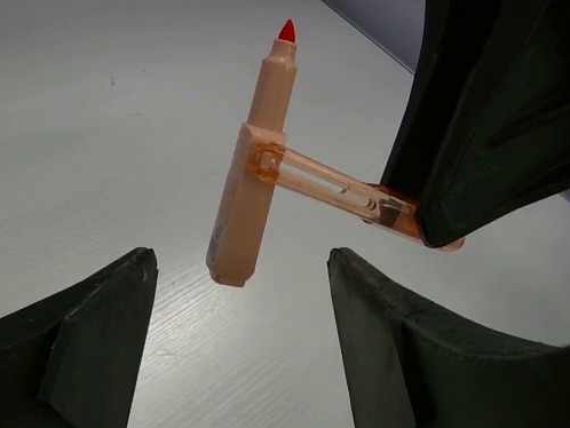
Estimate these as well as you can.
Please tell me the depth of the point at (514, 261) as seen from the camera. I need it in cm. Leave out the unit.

51.0

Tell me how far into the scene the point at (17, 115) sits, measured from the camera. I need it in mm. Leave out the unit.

390

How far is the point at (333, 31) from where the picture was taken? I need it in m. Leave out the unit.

0.715

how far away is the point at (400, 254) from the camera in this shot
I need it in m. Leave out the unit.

0.454

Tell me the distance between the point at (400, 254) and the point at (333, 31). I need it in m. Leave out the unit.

0.424

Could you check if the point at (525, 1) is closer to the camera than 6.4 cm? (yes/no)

no

